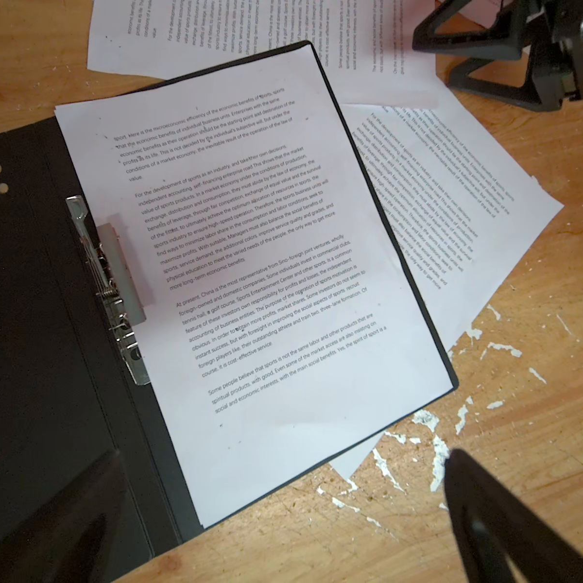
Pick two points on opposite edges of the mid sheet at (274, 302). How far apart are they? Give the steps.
True size ≈ 30.2 cm
Endpoints: (194, 77), (329, 457)
Size in pixels = √((329 − 194)² + (457 − 77)²) = 403 px
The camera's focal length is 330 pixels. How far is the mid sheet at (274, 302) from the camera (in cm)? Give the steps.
Distance = focal length × true size / size in pixels = 330 × 30.2 / 403 = 24.7 cm
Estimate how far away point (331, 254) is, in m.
0.27
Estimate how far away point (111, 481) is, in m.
0.08
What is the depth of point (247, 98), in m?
0.27
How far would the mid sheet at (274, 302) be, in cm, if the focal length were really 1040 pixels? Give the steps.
Distance = focal length × true size / size in pixels = 1040 × 30.2 / 403 = 77.9 cm
